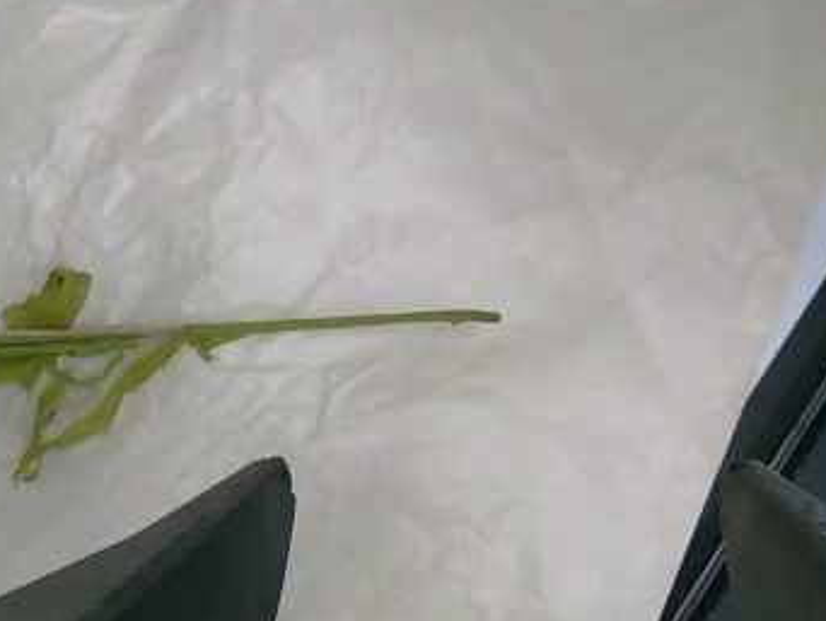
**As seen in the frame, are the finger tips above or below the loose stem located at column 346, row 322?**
below

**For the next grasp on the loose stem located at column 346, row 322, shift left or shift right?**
left

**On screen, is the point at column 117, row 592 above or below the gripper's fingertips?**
below

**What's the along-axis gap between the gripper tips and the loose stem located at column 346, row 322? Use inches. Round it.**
about 6 in

